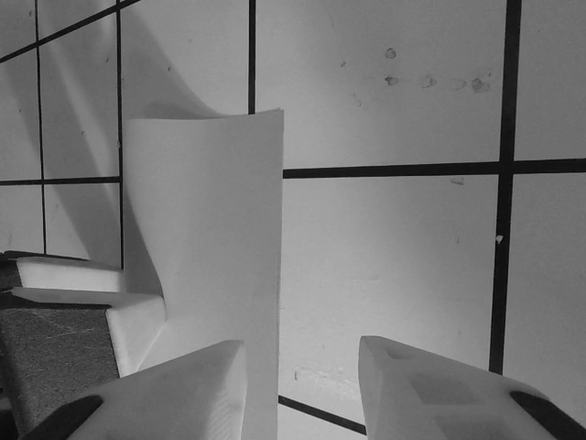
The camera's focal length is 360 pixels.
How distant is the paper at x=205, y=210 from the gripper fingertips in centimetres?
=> The paper at x=205, y=210 lies roughly 10.6cm from the fingertips.
